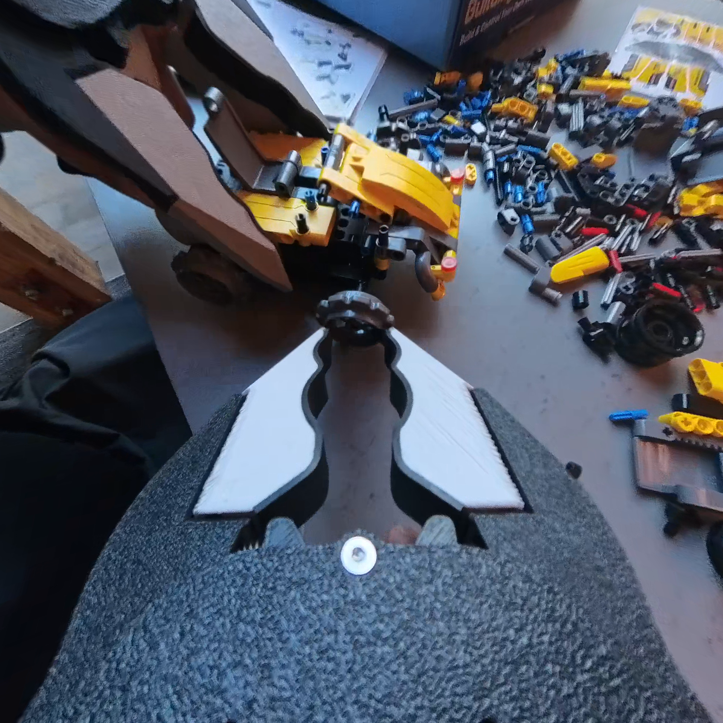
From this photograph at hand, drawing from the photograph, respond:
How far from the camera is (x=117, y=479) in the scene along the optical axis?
0.20 m

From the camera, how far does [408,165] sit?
14.7 centimetres

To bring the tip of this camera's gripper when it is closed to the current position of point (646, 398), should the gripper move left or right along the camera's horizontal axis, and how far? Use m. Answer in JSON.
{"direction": "right", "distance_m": 0.151}

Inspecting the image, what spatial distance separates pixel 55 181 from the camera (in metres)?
1.18

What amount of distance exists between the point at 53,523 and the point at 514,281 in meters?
0.28

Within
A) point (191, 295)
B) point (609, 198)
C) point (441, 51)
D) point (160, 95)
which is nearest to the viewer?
point (160, 95)

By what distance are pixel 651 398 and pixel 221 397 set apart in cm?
22.9

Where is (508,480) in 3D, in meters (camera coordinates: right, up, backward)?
(0.033, -0.027, -0.069)

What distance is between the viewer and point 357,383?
0.17 metres

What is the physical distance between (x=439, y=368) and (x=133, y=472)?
240mm

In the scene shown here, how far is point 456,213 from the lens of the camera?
0.17 meters

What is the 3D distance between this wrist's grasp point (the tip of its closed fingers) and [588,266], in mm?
144

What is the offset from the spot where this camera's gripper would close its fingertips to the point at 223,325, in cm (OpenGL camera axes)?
(-8.2, 0.7, -2.8)

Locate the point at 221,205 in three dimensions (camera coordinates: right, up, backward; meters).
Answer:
(-0.060, 0.067, -0.131)

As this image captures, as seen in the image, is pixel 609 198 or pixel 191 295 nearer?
pixel 191 295

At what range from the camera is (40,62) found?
0.309 ft

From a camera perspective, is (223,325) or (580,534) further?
(223,325)

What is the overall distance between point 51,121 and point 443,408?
0.15m

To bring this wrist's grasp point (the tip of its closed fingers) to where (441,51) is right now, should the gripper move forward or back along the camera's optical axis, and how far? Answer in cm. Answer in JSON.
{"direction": "forward", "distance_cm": 8.4}

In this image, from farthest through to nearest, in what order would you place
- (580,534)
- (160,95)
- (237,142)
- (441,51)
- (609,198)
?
(441,51) → (609,198) → (237,142) → (160,95) → (580,534)

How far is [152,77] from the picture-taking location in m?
0.14

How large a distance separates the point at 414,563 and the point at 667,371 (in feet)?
0.65

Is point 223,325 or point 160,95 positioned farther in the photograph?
point 223,325

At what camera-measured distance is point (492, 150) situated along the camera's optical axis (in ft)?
0.70

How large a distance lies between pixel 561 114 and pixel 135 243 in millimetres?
321

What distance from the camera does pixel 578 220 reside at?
0.632 ft

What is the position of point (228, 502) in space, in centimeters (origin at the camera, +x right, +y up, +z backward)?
(-2.8, -3.0, -6.4)
